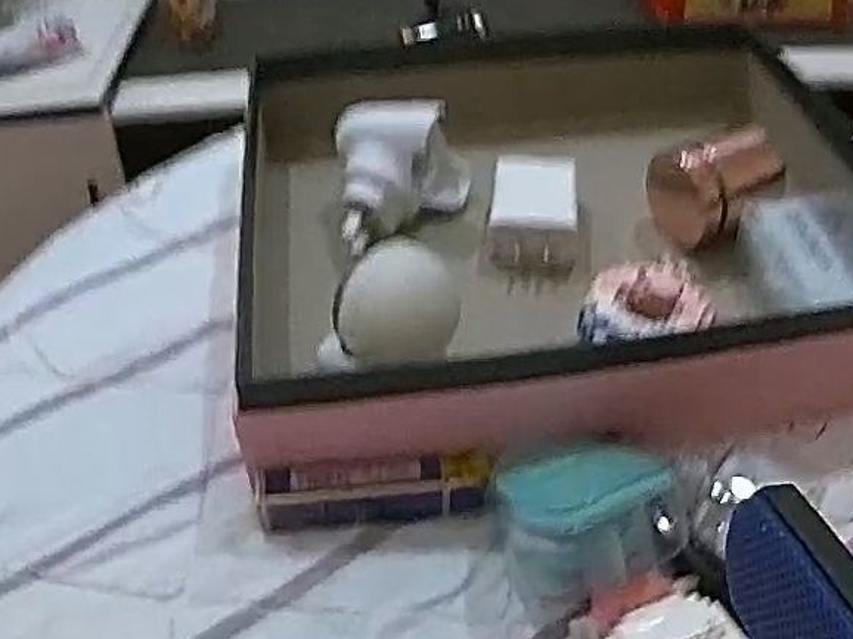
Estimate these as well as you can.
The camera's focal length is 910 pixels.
Ignore everything else; how wide is the white charger-like block? [mm] Number only. 40
camera to the copper cylinder distance pls
[mm] Number only. 375
From where this photo was taken, how far away is the white charger-like block? [mm] Number only. 394
